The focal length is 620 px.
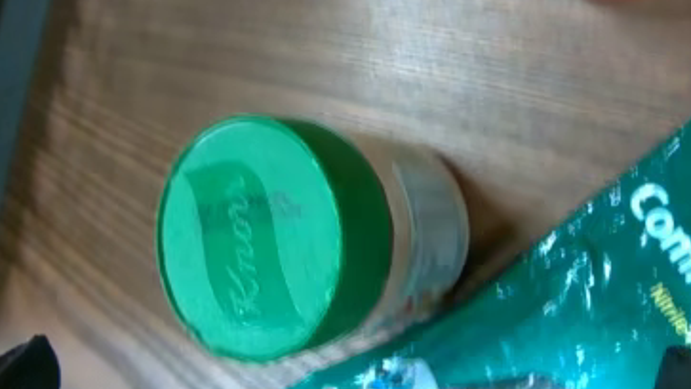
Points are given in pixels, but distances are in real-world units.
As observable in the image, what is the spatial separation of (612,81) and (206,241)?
13.3cm

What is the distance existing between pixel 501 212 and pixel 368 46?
0.084 metres

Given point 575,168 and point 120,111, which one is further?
point 120,111

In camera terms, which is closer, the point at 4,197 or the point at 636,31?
the point at 636,31

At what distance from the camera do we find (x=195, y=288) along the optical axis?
0.571ft

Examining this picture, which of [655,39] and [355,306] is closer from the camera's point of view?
[355,306]

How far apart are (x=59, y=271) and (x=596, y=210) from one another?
0.293 metres

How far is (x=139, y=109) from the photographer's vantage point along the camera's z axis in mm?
317

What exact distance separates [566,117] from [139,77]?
217 mm

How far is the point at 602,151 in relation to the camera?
193 mm

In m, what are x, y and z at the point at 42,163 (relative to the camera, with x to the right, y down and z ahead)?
(-0.178, -0.019, 0.364)

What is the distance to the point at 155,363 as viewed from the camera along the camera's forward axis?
0.307 m

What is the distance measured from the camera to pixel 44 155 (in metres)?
0.363

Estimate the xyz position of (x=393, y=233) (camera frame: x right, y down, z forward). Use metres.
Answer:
(0.013, 0.010, 0.164)

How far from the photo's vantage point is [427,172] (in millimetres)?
197

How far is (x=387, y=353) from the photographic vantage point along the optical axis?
0.716 ft

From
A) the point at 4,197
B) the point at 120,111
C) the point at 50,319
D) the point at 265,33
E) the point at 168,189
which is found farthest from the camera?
the point at 4,197

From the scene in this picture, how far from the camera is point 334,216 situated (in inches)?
5.86

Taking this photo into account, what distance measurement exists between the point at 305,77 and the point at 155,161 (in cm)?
9.9

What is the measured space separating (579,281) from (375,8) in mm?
127

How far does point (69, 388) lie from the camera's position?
34.5cm

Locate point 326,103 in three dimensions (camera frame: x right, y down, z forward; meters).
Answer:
(-0.008, -0.037, 0.252)

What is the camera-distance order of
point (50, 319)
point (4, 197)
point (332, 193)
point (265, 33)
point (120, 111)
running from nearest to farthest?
point (332, 193), point (265, 33), point (120, 111), point (50, 319), point (4, 197)
